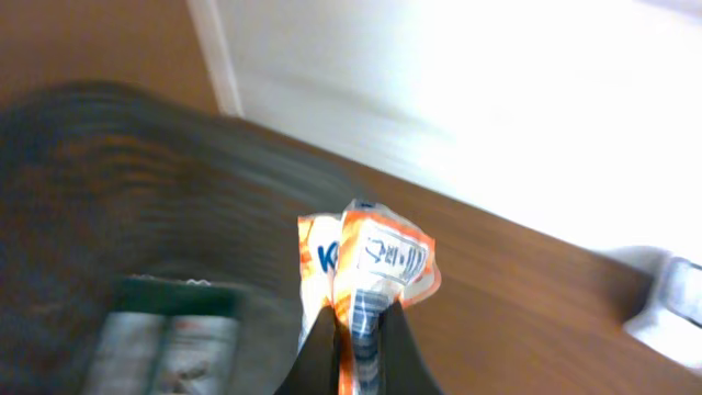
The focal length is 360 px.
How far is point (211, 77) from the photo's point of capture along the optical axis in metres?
0.603

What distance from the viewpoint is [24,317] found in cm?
32.4

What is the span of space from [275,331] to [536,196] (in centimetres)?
44.2

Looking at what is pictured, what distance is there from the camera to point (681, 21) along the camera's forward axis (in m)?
0.343

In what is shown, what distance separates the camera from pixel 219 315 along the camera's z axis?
434 mm

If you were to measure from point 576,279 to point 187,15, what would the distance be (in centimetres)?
72.6

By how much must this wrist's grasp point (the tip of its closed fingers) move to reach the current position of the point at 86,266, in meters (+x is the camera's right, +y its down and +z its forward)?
(-0.283, 0.039, 0.282)

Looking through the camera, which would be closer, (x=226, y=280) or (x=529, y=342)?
(x=226, y=280)

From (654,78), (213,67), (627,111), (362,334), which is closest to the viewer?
(362,334)

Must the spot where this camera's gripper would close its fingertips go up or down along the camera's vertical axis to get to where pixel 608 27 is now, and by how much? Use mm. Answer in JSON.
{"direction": "up", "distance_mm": 212}

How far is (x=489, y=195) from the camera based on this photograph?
1.981 feet

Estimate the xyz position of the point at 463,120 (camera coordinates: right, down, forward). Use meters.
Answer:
(0.161, -0.113, 0.514)

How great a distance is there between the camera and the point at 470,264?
567 millimetres

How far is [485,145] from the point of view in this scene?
532 millimetres

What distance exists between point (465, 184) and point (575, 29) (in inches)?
11.02

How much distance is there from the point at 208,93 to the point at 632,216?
70.5 centimetres

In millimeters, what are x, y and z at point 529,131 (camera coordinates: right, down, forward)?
(244, -92, 487)

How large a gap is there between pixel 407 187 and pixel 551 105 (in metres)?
0.266

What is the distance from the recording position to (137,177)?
0.462m

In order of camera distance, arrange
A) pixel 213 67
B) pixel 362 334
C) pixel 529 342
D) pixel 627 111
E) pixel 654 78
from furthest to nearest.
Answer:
pixel 213 67
pixel 529 342
pixel 627 111
pixel 654 78
pixel 362 334

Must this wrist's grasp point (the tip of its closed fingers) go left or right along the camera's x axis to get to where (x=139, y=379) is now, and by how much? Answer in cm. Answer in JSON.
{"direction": "left", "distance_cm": 22.7}

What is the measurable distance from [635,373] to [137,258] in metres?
0.692

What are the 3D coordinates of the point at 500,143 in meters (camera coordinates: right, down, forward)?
(0.218, -0.081, 0.519)

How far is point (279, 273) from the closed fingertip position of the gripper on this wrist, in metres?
0.403

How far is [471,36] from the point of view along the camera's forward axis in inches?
16.75

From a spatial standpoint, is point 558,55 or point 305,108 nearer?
point 558,55

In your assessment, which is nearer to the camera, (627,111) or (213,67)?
(627,111)
